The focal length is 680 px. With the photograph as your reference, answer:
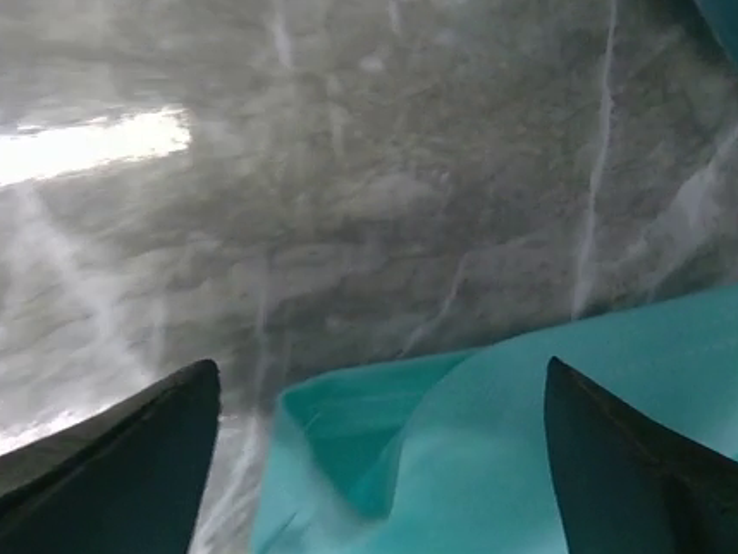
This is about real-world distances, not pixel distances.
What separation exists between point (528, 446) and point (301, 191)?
0.084 meters

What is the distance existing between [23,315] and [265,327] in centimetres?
5.4

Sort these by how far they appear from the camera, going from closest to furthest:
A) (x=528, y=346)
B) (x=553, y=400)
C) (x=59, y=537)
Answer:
(x=59, y=537) → (x=553, y=400) → (x=528, y=346)

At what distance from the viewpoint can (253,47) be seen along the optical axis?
0.148 metres

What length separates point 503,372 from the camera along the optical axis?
165 millimetres

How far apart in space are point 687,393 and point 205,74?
0.135 meters

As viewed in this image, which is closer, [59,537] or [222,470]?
[59,537]

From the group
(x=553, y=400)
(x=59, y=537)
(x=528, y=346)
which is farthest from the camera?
(x=528, y=346)

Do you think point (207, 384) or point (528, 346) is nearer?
point (207, 384)

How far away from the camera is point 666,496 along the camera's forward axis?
0.252 ft

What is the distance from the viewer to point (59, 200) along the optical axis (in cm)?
15.1

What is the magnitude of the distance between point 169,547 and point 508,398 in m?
0.086

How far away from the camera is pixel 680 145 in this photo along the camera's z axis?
6.37 inches

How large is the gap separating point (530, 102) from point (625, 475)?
94 millimetres

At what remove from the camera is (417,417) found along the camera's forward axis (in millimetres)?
164

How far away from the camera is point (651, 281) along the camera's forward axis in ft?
0.555

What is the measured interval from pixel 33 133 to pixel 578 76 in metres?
0.122

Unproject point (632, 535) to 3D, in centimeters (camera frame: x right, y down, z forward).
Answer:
(3.5, 3.5, 8.8)

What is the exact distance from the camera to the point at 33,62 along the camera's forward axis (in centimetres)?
14.5

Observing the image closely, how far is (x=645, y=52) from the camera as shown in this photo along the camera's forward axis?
0.512ft

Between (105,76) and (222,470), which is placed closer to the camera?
(105,76)

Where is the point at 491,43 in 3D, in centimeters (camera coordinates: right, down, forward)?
(2.8, -5.2, 15.2)

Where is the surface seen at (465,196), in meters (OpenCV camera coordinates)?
(0.023, -0.019, 0.160)
